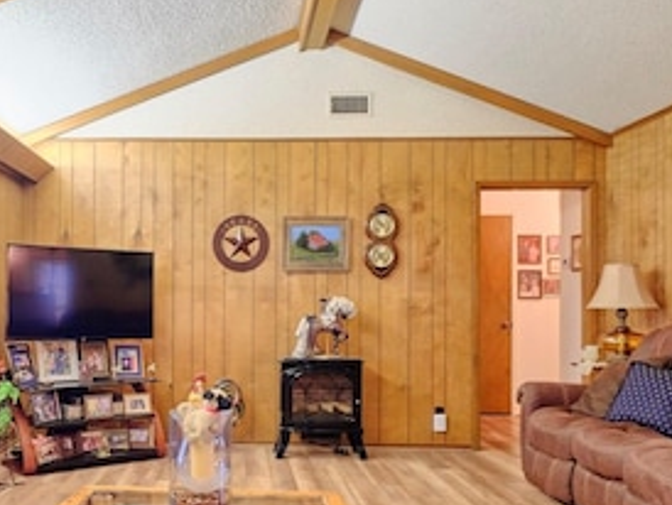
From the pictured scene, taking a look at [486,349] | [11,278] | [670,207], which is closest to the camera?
[11,278]

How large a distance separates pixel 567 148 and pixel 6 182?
4432mm

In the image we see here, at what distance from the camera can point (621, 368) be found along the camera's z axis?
14.5 ft

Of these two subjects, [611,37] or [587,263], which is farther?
[587,263]

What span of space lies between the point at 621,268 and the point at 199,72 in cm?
340

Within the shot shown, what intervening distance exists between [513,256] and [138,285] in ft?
14.2

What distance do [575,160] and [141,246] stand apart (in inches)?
140

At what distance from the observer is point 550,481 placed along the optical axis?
13.3 feet

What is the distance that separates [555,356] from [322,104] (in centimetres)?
383

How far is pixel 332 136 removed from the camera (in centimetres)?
559

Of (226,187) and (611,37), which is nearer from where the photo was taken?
(611,37)

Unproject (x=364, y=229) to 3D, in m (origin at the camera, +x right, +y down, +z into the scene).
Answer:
(0.17, -0.17, 5.56)

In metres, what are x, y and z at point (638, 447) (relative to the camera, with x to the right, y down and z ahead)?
(1.37, 0.93, 3.41)

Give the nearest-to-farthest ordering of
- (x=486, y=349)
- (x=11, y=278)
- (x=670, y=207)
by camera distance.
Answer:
(x=11, y=278) → (x=670, y=207) → (x=486, y=349)

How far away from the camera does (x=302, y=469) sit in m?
4.54

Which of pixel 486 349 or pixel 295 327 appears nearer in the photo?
pixel 295 327

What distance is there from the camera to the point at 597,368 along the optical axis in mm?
5144

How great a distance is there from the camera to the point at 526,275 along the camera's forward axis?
761 cm

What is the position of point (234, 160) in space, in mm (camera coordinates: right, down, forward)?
(-866, -728, 5427)

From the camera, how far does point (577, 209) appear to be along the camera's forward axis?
6.29 metres

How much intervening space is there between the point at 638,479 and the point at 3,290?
4.12 meters

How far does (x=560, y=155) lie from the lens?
19.3 feet

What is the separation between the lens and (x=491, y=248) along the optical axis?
7.54 metres
